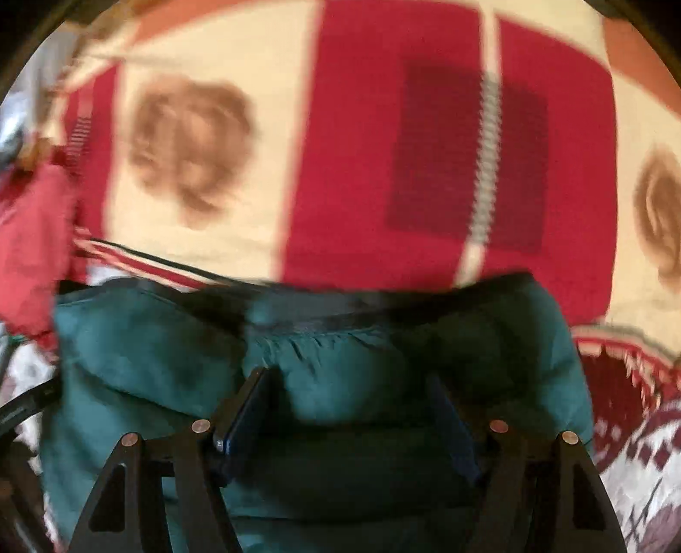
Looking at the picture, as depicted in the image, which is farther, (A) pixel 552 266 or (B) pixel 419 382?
(A) pixel 552 266

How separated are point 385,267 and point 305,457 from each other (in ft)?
0.440

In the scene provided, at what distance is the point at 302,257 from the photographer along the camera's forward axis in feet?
0.655

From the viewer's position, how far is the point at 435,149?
6.29 inches

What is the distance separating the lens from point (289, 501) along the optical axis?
78 mm

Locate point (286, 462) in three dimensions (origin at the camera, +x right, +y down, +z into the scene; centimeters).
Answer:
(-2.4, 8.0, 9.3)

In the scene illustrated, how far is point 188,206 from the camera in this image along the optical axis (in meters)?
0.215

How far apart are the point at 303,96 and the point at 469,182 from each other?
0.136 meters

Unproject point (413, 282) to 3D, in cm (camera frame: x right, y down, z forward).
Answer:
(5.3, 0.4, 18.6)

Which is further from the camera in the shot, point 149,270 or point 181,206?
point 149,270

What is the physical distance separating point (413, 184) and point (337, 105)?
0.081 m

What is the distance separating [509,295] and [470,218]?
2.47 inches

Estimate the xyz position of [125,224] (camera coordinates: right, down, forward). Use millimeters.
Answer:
(-260, -71, 242)

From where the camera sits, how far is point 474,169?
6.15 inches

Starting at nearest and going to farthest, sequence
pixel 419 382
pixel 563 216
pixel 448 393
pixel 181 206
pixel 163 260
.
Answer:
pixel 448 393 < pixel 419 382 < pixel 563 216 < pixel 181 206 < pixel 163 260

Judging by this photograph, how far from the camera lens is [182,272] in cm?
23.5

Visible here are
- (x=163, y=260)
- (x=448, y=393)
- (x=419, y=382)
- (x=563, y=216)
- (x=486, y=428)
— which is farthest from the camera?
(x=163, y=260)

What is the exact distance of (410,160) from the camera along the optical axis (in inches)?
6.53

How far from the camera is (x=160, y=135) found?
204mm

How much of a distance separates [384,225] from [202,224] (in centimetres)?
15.9

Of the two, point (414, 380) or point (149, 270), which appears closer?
point (414, 380)

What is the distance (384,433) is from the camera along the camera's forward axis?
0.341 ft

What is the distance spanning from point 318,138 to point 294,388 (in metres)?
0.165
